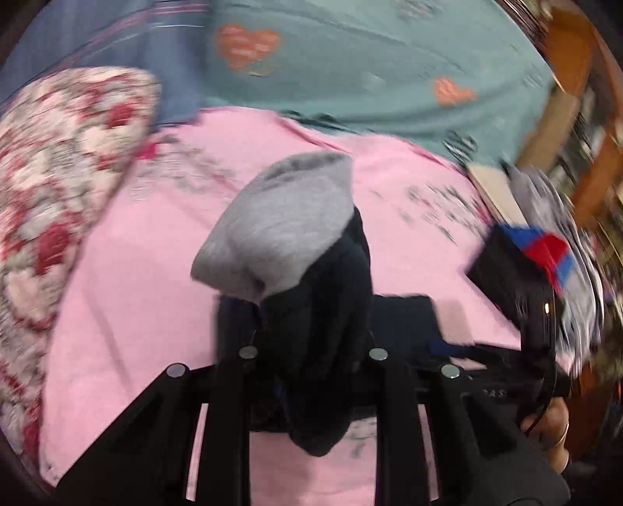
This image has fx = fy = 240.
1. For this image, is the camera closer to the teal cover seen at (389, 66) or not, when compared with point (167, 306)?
nope
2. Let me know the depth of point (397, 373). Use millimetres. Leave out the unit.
67
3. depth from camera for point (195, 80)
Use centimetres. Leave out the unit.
42
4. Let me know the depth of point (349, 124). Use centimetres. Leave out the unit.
60
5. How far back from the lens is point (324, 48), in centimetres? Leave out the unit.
43
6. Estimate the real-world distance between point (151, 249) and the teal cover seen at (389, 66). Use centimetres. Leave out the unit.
68
